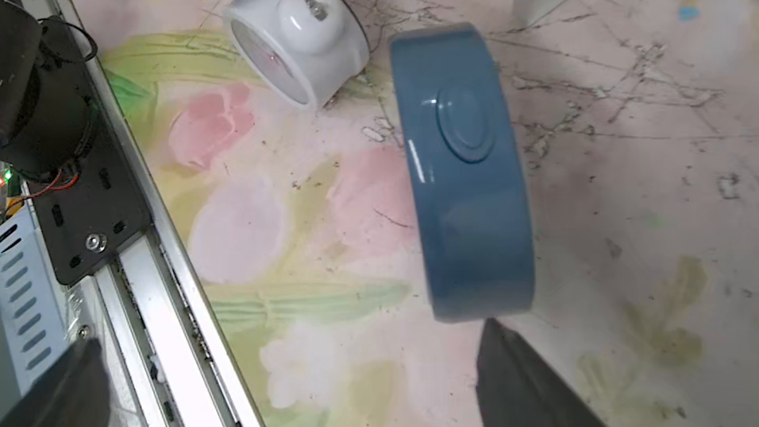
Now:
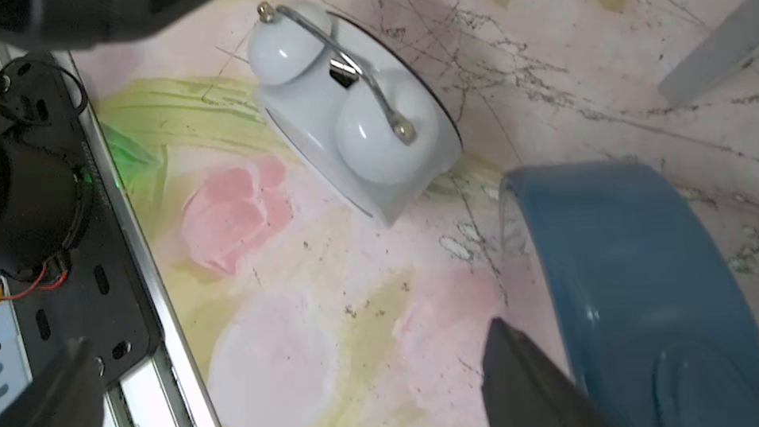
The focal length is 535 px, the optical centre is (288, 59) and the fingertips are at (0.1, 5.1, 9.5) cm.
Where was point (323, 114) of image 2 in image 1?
[268, 14]
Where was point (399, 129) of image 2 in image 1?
[314, 9]
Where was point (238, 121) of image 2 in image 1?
[214, 60]
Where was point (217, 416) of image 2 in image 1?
[194, 270]
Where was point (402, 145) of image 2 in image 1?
[317, 21]
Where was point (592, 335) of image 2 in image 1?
[418, 115]
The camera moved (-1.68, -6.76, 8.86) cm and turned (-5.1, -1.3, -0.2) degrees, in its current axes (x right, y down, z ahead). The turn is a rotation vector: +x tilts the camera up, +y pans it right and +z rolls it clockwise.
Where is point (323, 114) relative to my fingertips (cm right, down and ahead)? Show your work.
In image 1: (268, 14)
Lens distortion: small
With the camera's turn undone = (268, 14) rotated by (5.1, 1.3, 0.2) degrees = (280, -34)
Shift in y = -34 - 114 = -148 px
Pixels from centre = -34 - 59 = -93 px
Depth = (focal length * move down - pixels from centre * move ahead) / shift = (535 * (-6.76) - (-93) * 8.86) / (-148) = (-3616.6 - (-823.98)) / (-148) = -2792.62 / (-148) = 18.9 cm
Right of the camera = (x - centre x) * depth / focal length = (323 - 288) * 18.9 / 535 = 1.2 cm
Down from the camera = (y - centre y) * depth / focal length = (114 - 59) * 18.9 / 535 = 1.9 cm
From the fingertips = (right, down, depth) - fingertips = (1.2, 1.9, 18.9) - (0.1, 5.1, 9.5) = (1.1, -3.2, 9.4) cm
Between the fingers? no
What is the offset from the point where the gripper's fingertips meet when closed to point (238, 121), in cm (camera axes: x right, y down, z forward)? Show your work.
In image 1: (214, 60)
Lens distortion: small
With the camera's turn undone = (214, 60) rotated by (5.1, 1.3, 0.2) degrees = (226, 12)
Shift in y = 12 - 121 = -109 px
Pixels from centre = 12 - 59 = -47 px
Depth = (focal length * move down - pixels from centre * move ahead) / shift = (535 * (-6.76) - (-47) * 8.86) / (-109) = (-3616.6 - (-416.42)) / (-109) = -3200.18 / (-109) = 29.4 cm
Right of the camera ≈ -2.7 cm
Down from the camera ≈ 3.2 cm
From the fingertips = (right, down, depth) - fingertips = (-2.7, 3.2, 29.4) - (0.1, 5.1, 9.5) = (-2.8, -1.9, 19.9) cm
Between the fingers? no
